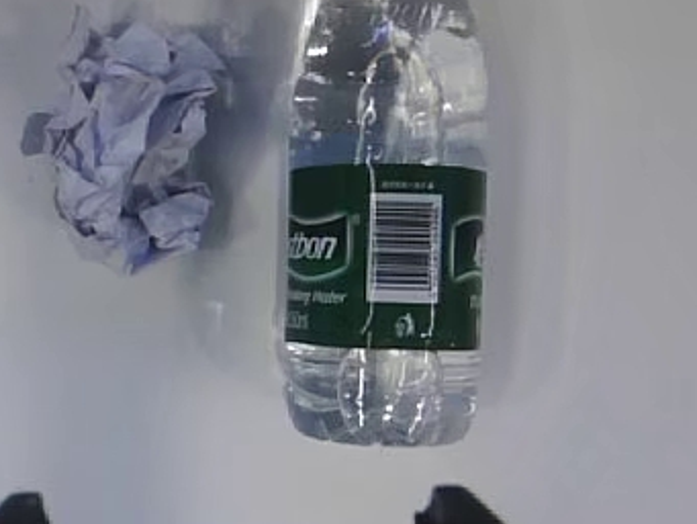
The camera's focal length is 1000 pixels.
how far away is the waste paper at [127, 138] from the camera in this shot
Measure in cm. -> 28.5 cm
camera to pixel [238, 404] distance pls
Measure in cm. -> 34.7 cm
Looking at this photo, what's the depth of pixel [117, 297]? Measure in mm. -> 343 mm
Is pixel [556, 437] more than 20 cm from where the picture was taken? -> yep
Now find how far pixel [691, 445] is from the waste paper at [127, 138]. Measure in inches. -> 8.6 in
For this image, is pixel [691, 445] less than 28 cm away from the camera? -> nope
